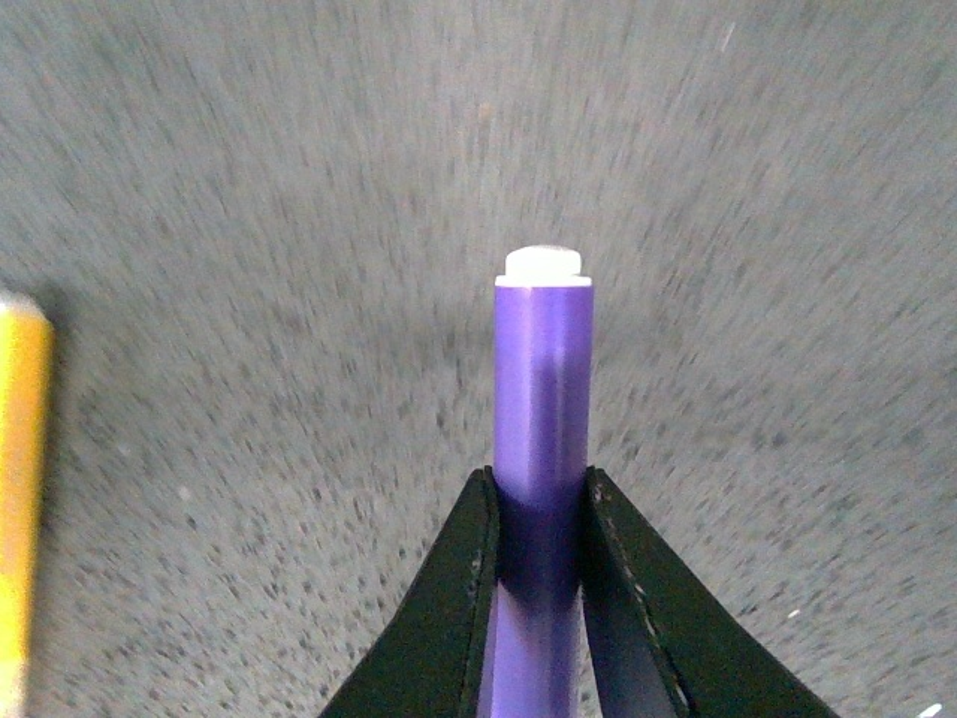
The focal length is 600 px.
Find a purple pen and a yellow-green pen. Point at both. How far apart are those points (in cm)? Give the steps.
Purple pen: at (543, 299), depth ≈ 8.8 cm
Yellow-green pen: at (24, 328), depth ≈ 18.2 cm
Offset across the image ≈ 14.9 cm
Depth offset = 18.2 − 8.8 = 9.4 cm
Total distance = √(offset across the image² + depth offset²) = √(14.9² + 9.4²) = 17.6 cm
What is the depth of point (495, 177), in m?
0.213
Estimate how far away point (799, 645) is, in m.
0.173
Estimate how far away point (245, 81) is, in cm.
22.3
